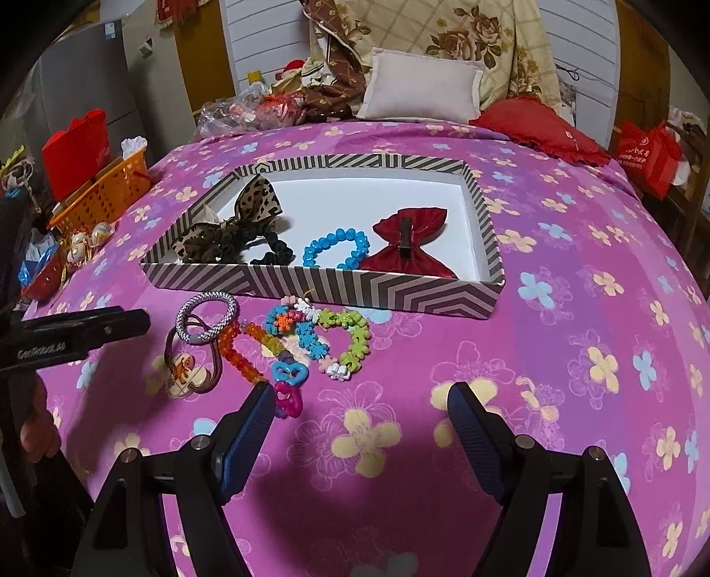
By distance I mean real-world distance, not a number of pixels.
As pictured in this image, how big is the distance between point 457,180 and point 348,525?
14.29 inches

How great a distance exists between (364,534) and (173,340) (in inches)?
7.97

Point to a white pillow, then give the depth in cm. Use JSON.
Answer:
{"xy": [422, 87], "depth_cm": 64.6}

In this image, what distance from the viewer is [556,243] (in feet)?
0.765

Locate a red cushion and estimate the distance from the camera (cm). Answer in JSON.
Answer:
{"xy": [537, 124], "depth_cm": 45.6}

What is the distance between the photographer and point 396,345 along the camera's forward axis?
17.6 cm

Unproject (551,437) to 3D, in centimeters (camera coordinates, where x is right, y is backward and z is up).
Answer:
(11.7, -12.2, -7.4)

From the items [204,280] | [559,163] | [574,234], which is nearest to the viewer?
[204,280]

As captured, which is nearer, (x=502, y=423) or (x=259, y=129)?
(x=502, y=423)

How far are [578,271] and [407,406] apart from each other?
223 mm

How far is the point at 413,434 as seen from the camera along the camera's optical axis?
13.8 centimetres

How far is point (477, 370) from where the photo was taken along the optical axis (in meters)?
0.158

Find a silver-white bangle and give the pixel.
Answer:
[207, 318]

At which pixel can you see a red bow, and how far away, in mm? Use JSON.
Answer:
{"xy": [411, 244], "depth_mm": 208}

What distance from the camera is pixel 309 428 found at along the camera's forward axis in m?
0.145

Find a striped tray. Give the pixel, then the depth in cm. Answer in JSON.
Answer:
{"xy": [329, 289], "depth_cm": 18.6}

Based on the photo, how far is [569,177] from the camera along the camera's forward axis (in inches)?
14.10

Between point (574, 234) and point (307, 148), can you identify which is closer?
point (574, 234)

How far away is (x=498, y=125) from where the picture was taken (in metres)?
0.527

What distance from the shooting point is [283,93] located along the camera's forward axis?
30.60 inches

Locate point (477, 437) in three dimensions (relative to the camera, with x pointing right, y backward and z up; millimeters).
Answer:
(40, -79, -41)

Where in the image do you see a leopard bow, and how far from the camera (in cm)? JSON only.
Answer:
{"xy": [258, 200], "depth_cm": 24.8}

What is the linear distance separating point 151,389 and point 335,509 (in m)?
0.162
